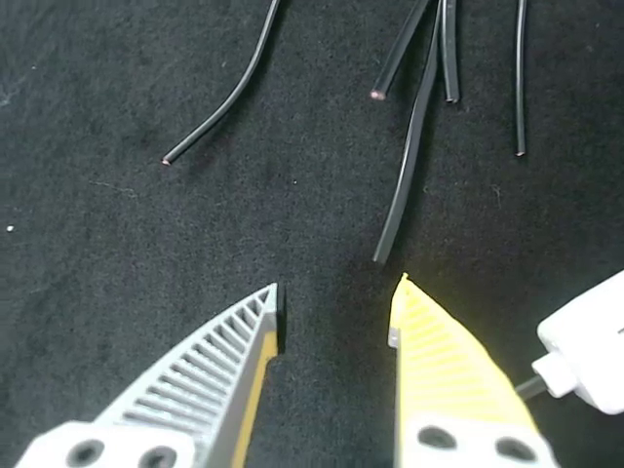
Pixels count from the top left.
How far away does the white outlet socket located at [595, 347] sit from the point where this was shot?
Approx. 12.8 centimetres.
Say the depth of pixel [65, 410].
Approx. 16.1 centimetres.
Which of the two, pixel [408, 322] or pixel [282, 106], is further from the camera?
Pixel [282, 106].
